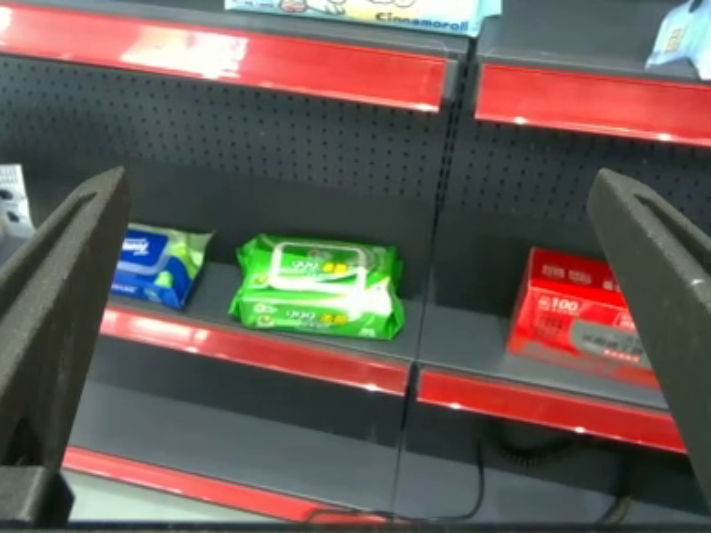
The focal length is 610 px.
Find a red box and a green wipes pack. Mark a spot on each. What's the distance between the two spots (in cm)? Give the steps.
Red box: pixel (573, 329), depth ≈ 67.5 cm
Green wipes pack: pixel (317, 287), depth ≈ 70.6 cm
Difference across the image ≈ 28.8 cm
Depth difference = 70.6 − 67.5 = 3.1 cm
Distance = √(difference across the image² + depth difference²) = √(28.8² + 3.1²) = 29.0 cm
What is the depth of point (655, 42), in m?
0.429
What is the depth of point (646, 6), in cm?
49.8
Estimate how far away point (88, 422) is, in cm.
98.0
